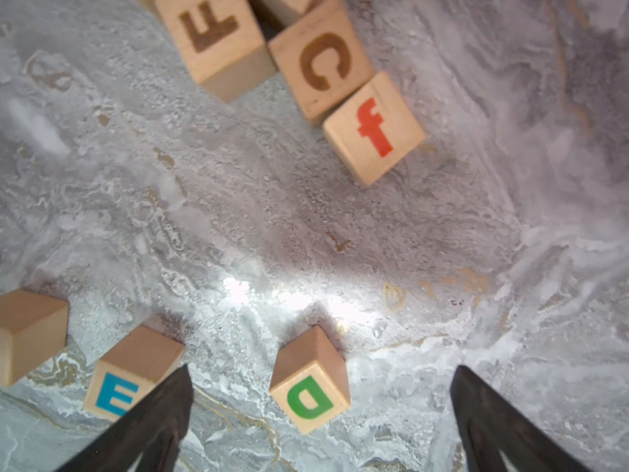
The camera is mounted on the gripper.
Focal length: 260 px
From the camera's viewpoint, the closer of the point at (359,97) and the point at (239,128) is the point at (359,97).
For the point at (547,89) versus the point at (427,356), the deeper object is the point at (427,356).
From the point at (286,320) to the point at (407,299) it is 6.9 cm.
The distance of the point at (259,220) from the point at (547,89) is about 15.4 cm.
